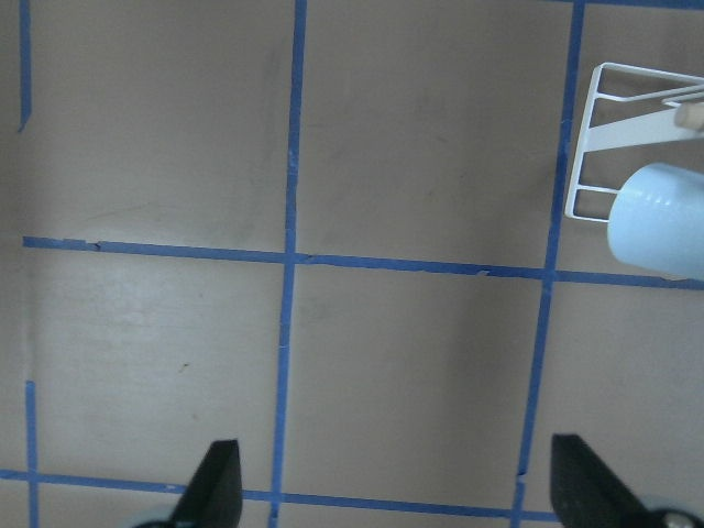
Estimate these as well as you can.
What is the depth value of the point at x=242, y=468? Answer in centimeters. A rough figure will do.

51cm

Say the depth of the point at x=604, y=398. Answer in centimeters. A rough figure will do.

49cm

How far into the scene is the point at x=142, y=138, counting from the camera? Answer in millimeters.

462mm

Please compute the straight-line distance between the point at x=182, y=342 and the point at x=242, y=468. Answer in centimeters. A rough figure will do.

14cm

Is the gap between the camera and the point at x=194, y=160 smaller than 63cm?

yes

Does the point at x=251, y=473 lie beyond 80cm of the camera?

no

